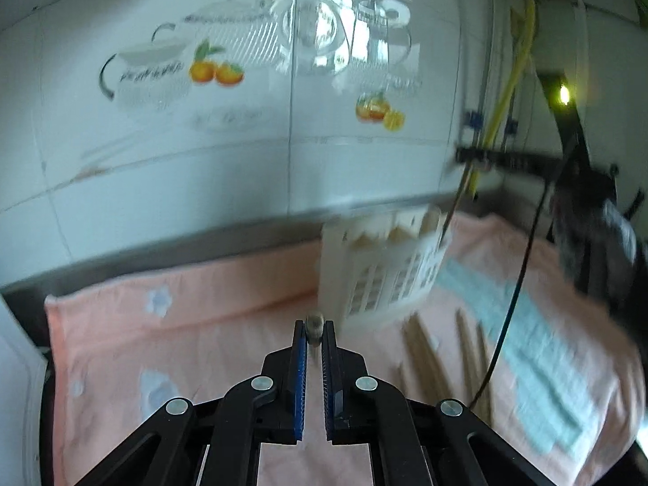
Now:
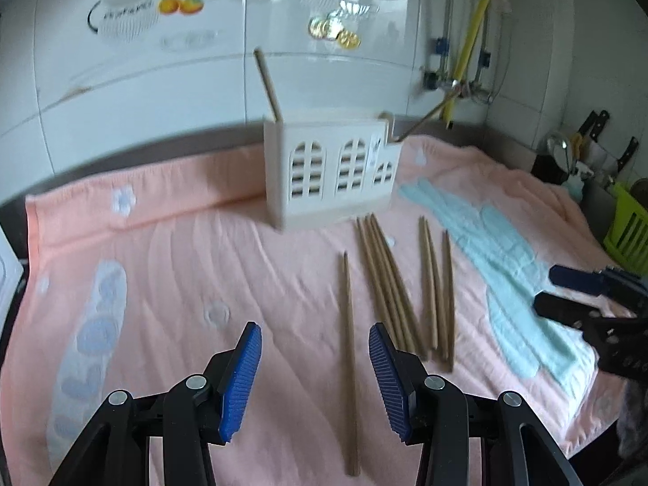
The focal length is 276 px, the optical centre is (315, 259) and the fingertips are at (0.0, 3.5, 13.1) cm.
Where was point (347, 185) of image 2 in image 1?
[399, 295]
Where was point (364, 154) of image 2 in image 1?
[418, 266]
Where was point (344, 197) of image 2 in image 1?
[395, 304]
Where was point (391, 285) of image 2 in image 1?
[439, 391]
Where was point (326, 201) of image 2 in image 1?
[378, 311]
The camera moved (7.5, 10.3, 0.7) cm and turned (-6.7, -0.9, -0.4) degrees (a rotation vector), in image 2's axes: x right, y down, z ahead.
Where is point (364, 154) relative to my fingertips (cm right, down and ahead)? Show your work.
Same point in image 1: (418, 266)
Lens distortion: too large to triangulate
Depth by eye ≈ 33.0 cm
Right of the camera ≈ 6.3 cm
Down from the camera ≈ -13.3 cm
From the fingertips = (right, down, depth) − fingertips = (6.3, -13.3, 33.0) − (0.0, 3.5, 13.1) = (6.3, -16.8, 19.9) cm
If I closed now, would that point be between the fingertips? no
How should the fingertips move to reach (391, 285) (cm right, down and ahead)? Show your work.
Same point in image 1: (439, 391)
Lens distortion: too large to triangulate
Depth by eye ≈ 28.6 cm
Right of the camera ≈ 8.2 cm
Down from the camera ≈ 2.8 cm
From the fingertips = (right, down, depth) − fingertips = (8.2, 2.8, 28.6) − (0.0, 3.5, 13.1) = (8.2, -0.7, 15.5) cm
If I closed now, would that point be between the fingertips? no
